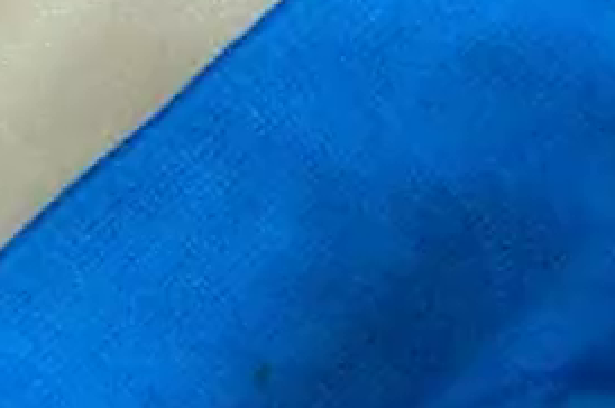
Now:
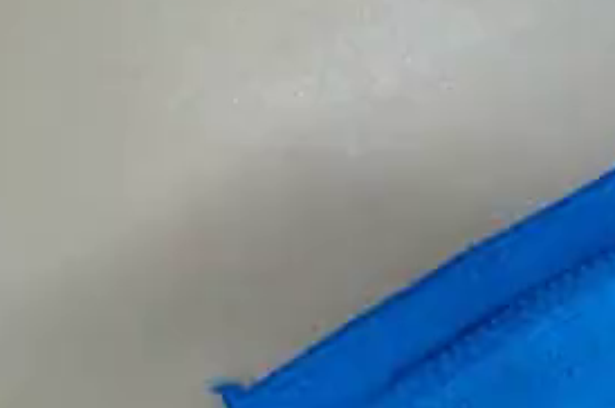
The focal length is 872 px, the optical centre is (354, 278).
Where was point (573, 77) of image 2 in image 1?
out of view
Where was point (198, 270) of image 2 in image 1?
out of view
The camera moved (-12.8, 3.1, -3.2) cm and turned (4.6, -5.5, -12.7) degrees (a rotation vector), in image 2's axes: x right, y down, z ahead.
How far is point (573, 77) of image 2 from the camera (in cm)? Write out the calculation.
Same point in image 1: out of view, so can't triangulate
Depth ≈ 20.1 cm
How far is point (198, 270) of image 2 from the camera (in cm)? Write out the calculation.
Same point in image 1: out of view, so can't triangulate
Depth ≈ 21.2 cm
